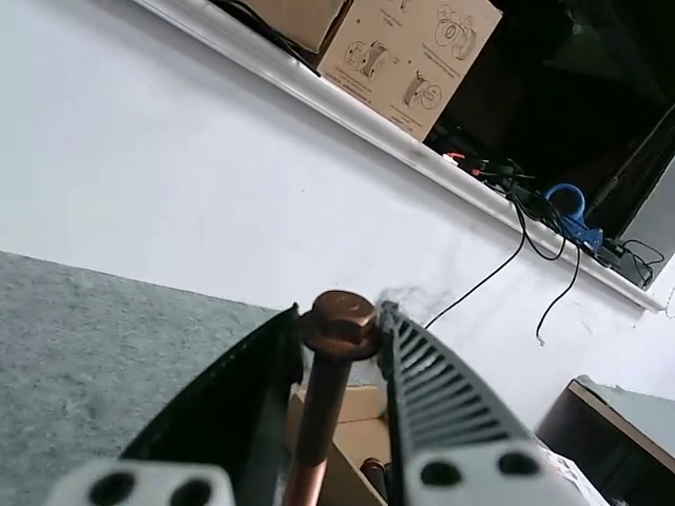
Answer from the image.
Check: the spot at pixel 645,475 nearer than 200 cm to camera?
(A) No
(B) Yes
B

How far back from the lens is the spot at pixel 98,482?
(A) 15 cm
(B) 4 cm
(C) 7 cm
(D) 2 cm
C

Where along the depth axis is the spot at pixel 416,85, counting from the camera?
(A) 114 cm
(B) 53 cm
B

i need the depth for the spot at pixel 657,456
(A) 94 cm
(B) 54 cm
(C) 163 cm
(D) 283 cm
A

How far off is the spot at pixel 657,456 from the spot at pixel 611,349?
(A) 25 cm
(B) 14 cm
A

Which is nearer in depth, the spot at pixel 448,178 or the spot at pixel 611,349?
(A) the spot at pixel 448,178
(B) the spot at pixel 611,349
A

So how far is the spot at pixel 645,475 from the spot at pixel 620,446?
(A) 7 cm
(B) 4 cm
A

